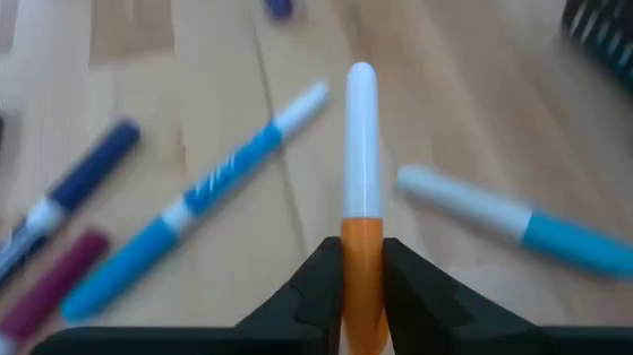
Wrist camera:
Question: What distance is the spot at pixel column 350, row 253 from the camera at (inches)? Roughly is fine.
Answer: It's 4 in away.

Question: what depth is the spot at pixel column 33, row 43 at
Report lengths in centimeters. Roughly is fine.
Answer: Roughly 21 cm.

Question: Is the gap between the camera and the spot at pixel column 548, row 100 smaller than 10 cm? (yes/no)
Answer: no

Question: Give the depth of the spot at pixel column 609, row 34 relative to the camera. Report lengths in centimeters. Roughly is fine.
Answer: 15 cm or so.

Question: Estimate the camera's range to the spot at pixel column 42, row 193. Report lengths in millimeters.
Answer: 164 mm.

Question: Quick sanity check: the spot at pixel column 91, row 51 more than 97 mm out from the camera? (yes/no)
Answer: yes

